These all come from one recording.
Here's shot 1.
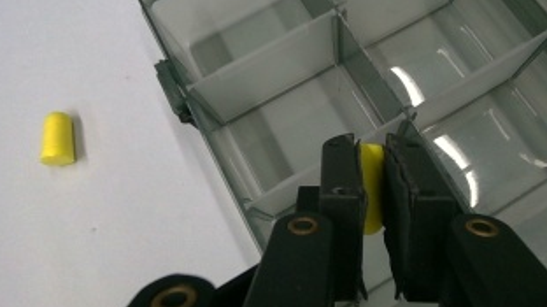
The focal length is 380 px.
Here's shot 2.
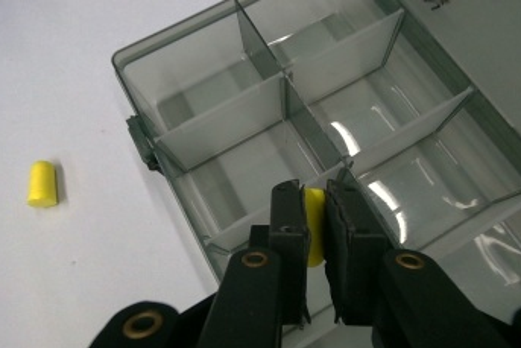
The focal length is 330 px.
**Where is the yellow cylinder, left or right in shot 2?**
left

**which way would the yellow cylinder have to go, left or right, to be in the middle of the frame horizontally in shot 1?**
right

